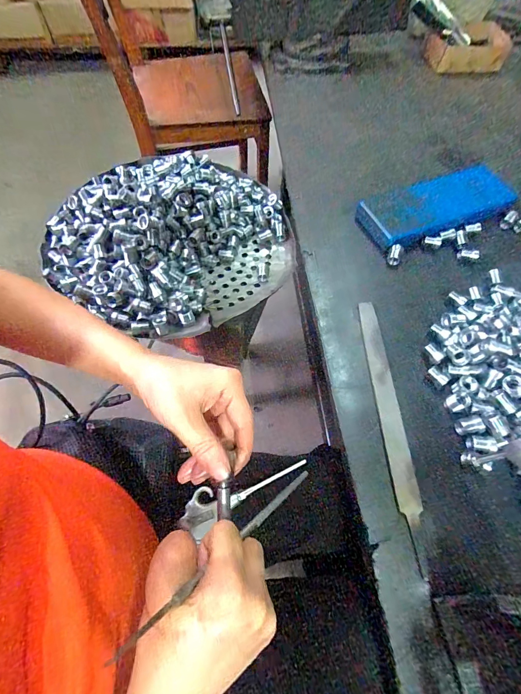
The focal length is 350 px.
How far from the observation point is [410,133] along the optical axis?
2.617 feet

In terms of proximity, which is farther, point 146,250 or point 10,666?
point 146,250

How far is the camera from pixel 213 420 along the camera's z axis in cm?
29.0

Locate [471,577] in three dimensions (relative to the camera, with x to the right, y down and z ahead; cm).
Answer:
(19.2, 20.9, 32.6)

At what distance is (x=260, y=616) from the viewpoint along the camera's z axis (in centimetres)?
21.0

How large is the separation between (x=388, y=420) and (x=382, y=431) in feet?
0.053

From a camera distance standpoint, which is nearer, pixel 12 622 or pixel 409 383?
pixel 12 622

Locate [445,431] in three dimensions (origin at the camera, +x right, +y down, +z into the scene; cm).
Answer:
(20.6, 9.3, 39.4)

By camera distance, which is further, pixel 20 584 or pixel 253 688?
pixel 253 688

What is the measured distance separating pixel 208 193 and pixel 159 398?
1.373ft

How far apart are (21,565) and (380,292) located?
0.459m

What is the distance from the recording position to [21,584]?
0.724ft

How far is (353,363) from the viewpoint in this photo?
0.433m

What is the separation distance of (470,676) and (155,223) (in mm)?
588

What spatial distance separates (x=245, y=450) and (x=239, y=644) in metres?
0.114

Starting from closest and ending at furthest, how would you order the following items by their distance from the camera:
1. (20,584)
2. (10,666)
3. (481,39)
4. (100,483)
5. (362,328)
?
(10,666) < (20,584) < (100,483) < (362,328) < (481,39)

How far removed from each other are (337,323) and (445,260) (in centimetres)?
19.4

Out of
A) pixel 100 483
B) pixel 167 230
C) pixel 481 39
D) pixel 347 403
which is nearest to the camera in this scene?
pixel 100 483

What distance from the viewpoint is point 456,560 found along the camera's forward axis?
0.335 m

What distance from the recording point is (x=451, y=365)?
41.3cm

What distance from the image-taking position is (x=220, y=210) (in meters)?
0.556

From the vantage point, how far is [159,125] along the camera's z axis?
910 millimetres

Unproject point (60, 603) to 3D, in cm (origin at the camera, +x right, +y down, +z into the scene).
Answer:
(-13.7, 17.6, 24.1)
